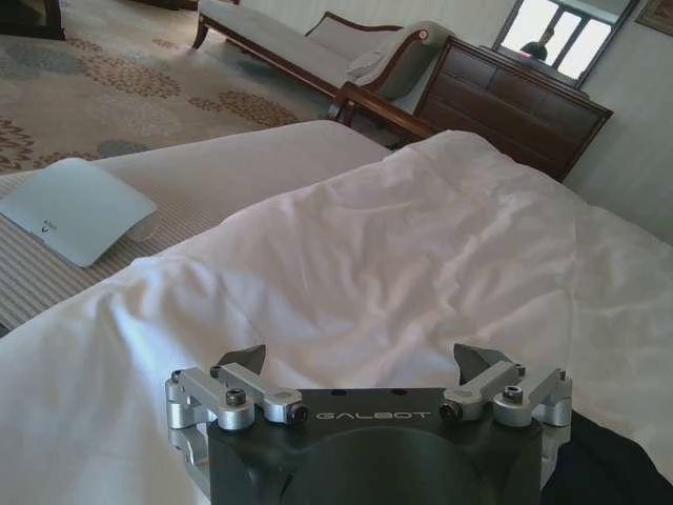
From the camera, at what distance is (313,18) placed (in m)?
3.547

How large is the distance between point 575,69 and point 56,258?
10.953 ft

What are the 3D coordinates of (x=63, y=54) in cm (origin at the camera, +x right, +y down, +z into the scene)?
(-154.0, -114.1, 230.9)

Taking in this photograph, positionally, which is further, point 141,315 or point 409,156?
point 409,156

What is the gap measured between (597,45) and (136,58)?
3057 millimetres

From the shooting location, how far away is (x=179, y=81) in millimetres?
2630

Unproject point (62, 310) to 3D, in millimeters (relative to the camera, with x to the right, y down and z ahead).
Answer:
(-214, 41, 319)

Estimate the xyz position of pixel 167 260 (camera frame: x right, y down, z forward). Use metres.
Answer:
(-0.164, 0.003, 0.398)

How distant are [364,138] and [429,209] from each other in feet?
3.010

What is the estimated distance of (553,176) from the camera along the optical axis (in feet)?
9.073

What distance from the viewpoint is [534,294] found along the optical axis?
682mm

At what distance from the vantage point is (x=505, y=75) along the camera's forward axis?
268.9 cm

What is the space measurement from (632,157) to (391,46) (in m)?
1.873

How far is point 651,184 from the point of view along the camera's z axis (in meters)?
2.919

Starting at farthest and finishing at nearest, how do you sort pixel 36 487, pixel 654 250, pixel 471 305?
pixel 654 250 > pixel 471 305 > pixel 36 487

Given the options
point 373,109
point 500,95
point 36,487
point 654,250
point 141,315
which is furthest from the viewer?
point 500,95

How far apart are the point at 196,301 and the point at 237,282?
0.050 m

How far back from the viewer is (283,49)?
303.1 cm

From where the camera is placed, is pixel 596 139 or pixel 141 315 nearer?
pixel 141 315

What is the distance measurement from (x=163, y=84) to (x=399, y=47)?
1493 mm

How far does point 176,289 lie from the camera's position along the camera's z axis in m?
0.366

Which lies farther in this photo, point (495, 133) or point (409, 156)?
point (495, 133)

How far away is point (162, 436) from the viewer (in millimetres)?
294
